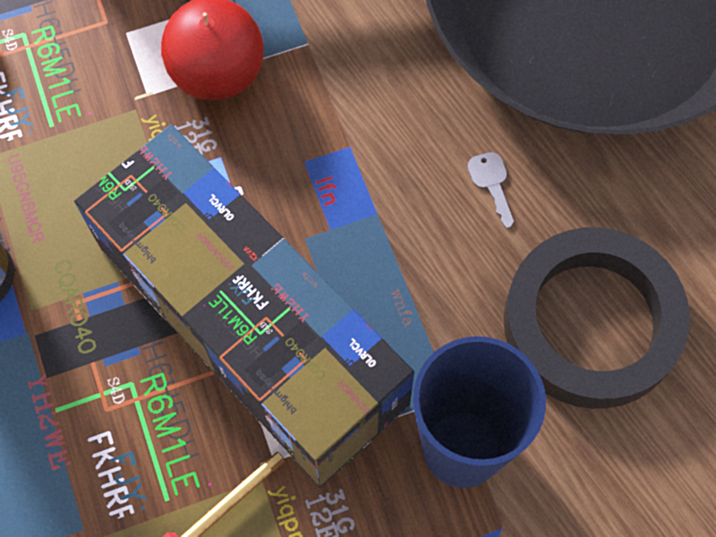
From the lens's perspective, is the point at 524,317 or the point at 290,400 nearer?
the point at 290,400

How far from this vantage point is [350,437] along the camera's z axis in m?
0.66

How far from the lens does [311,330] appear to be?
0.66 metres

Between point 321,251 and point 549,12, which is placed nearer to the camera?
point 321,251

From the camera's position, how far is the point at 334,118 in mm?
793

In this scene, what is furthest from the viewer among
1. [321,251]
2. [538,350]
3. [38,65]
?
[38,65]

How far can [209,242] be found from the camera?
0.68m

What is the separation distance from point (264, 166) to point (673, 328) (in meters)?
0.28

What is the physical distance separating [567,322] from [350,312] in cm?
15.6

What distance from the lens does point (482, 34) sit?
0.81 m

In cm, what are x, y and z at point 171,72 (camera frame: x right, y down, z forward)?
(-12.0, -12.6, 76.3)

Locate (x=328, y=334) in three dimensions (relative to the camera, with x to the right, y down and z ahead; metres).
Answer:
(-0.017, 0.036, 0.659)

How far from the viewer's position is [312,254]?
29.85 inches

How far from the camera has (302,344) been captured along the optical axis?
0.66 m

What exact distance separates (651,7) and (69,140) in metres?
0.41

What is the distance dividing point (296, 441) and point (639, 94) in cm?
34.2

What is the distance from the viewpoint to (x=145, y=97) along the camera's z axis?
80.0 centimetres

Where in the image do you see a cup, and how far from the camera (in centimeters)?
[476, 408], 70.5 centimeters
